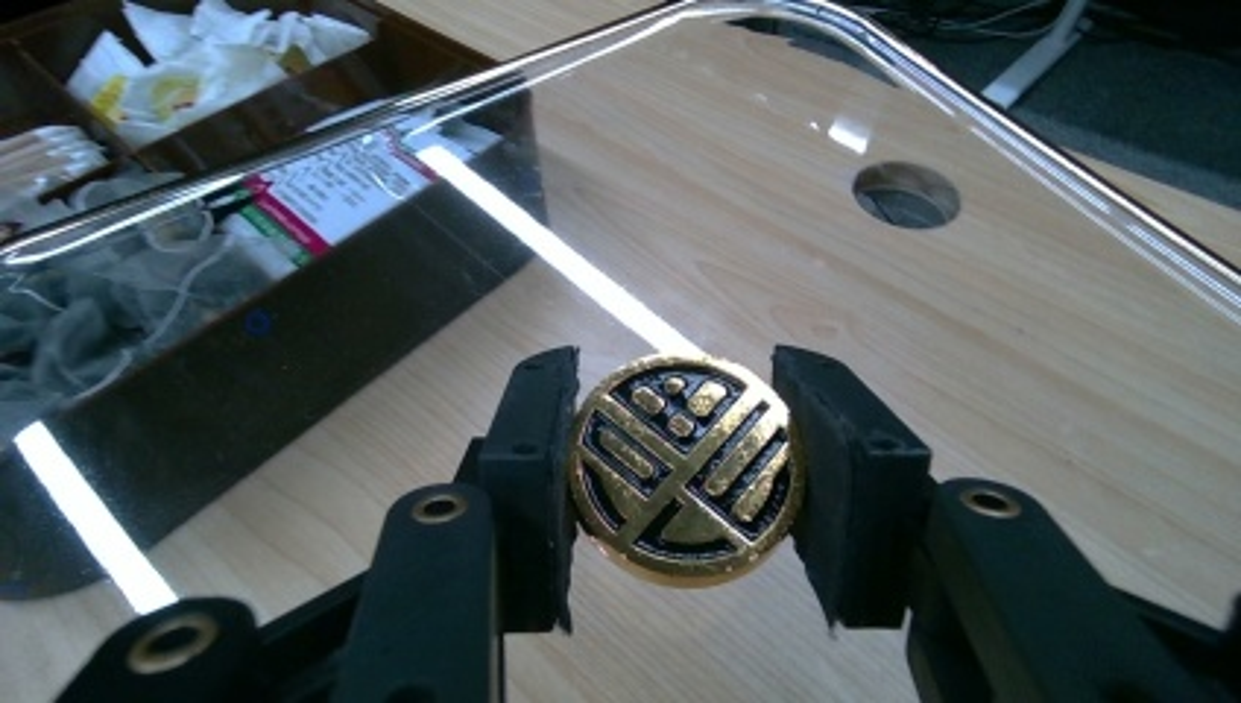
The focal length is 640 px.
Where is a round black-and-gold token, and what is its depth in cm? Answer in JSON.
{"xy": [686, 481], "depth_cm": 8.5}
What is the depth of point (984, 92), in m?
1.463
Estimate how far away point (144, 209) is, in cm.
22.4
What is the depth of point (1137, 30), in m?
1.656
